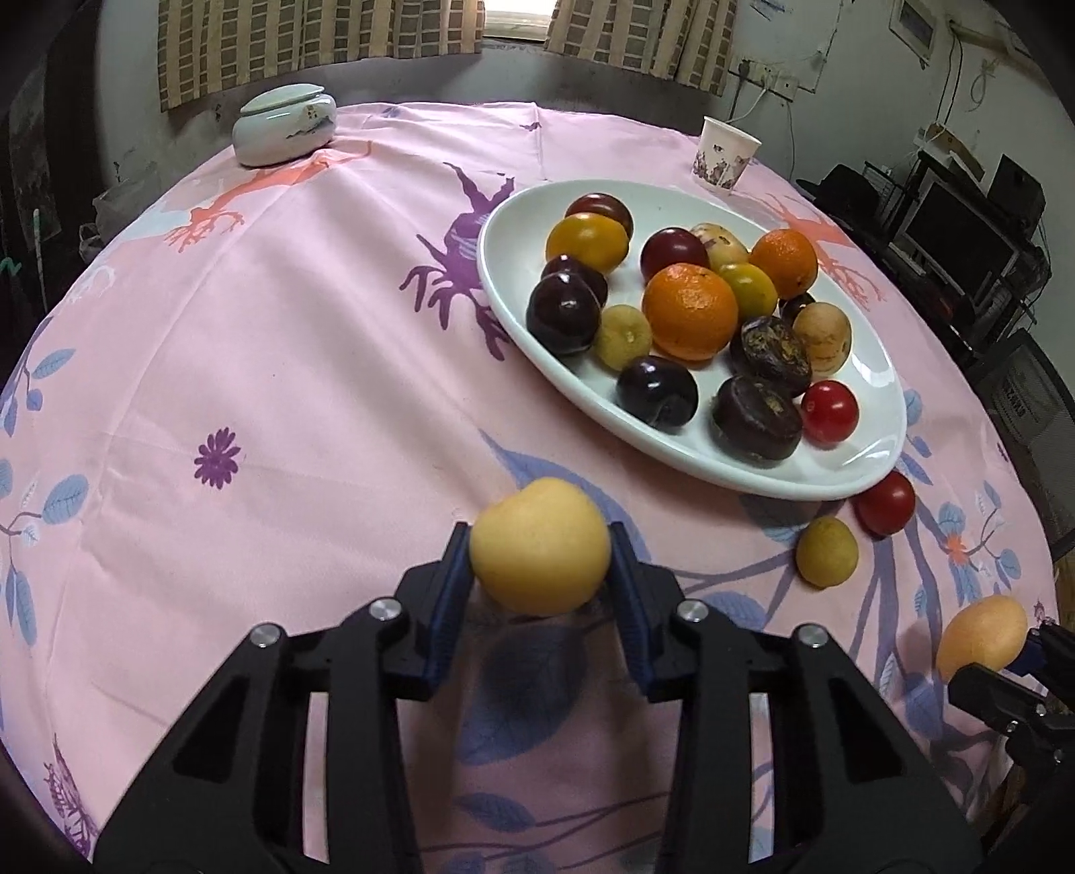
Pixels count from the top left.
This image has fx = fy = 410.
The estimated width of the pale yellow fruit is thirty-seven millimetres.
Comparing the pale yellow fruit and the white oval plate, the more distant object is the white oval plate.
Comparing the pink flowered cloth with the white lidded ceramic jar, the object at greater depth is the white lidded ceramic jar.
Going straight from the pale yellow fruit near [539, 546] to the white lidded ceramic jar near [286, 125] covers four hundred ninety-nine millimetres.
